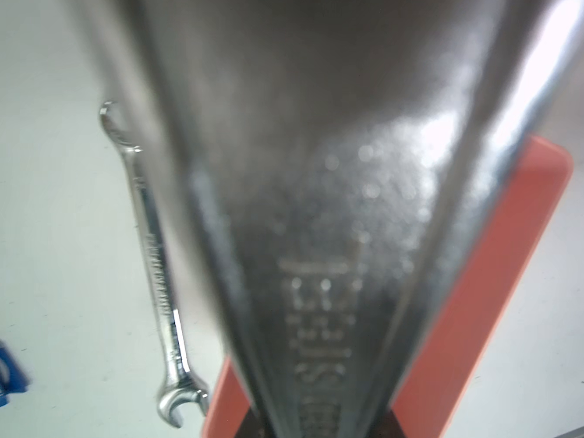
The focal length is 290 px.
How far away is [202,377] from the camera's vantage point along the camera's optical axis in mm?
272

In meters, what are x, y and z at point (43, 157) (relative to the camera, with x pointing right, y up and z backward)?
(-0.176, 0.041, -0.232)

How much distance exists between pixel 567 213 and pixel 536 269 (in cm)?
5.6

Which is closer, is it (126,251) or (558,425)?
(126,251)

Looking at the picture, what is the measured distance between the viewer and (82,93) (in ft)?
0.73

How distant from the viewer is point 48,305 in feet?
0.84

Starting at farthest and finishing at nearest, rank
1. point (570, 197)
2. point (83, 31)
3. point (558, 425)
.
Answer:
point (558, 425) > point (570, 197) > point (83, 31)

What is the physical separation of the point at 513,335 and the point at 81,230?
39.5cm

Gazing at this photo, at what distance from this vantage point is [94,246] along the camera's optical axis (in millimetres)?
245

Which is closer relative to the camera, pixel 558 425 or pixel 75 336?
pixel 75 336

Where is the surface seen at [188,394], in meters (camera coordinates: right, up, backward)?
(-0.090, -0.146, -0.273)

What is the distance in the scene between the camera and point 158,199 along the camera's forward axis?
23.3 centimetres

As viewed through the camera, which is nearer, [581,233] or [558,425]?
[581,233]

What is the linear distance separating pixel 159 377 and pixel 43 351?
92 millimetres

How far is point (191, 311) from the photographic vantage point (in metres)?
0.26

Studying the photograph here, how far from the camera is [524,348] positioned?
0.28 m

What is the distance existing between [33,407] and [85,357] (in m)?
0.06

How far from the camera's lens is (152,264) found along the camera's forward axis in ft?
0.81

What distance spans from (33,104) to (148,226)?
0.351 feet

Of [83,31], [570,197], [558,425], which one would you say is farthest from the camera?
[558,425]

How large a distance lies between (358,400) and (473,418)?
346 mm

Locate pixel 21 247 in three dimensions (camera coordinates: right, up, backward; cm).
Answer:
(-20.1, -2.0, -24.6)

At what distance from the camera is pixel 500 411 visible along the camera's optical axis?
0.29 metres
